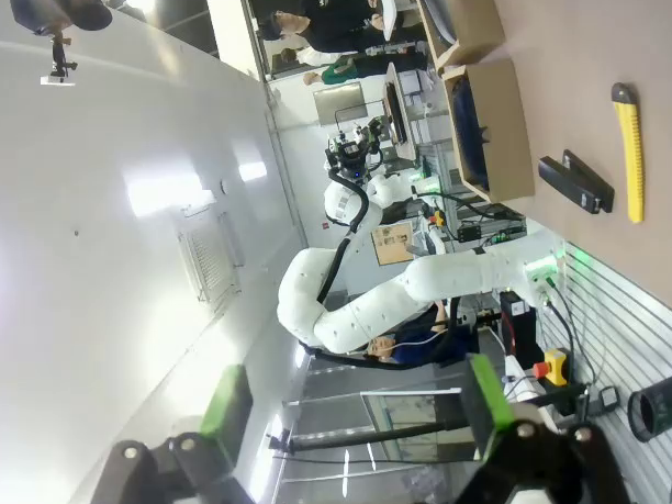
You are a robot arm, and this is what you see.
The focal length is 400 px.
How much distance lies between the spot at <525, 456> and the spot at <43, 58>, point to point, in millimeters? It's about 2591 mm.
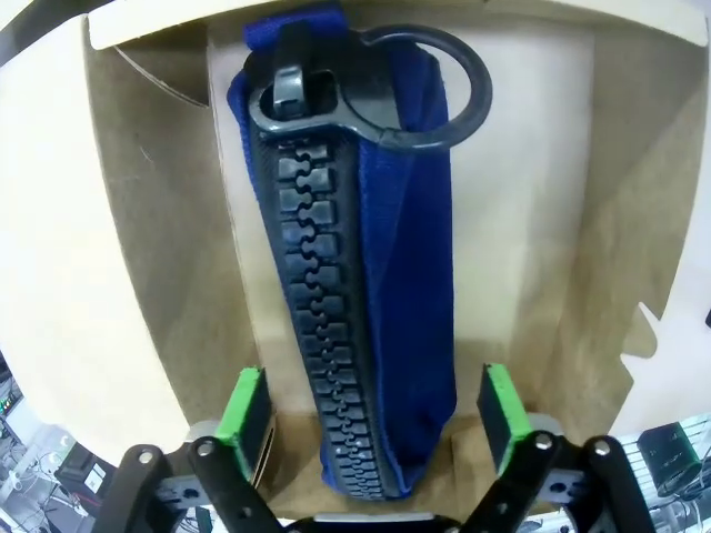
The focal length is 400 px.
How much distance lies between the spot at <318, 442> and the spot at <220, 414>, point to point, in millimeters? It's about 87 mm.
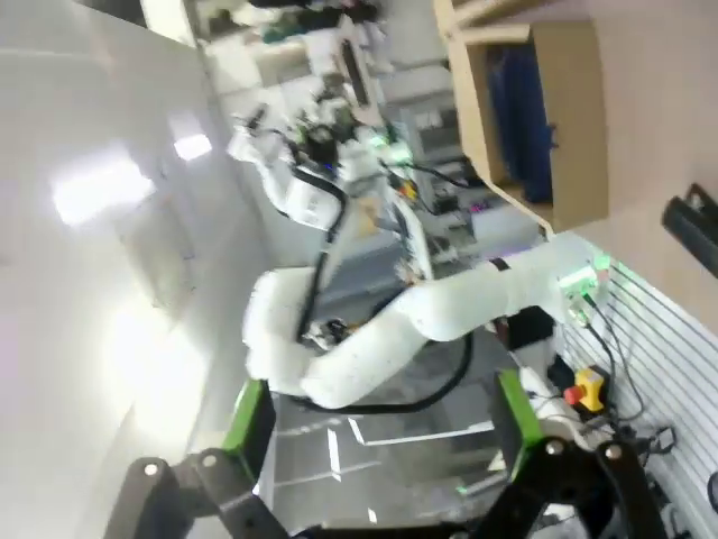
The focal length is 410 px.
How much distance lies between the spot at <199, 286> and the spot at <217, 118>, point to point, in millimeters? It's about 2799 mm.
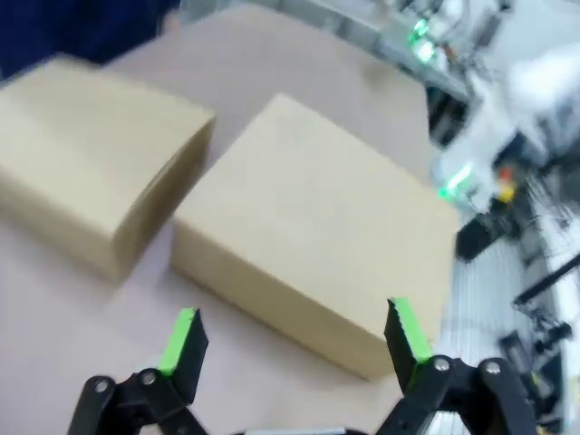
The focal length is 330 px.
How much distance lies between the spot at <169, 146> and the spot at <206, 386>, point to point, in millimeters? It's about 213 mm.
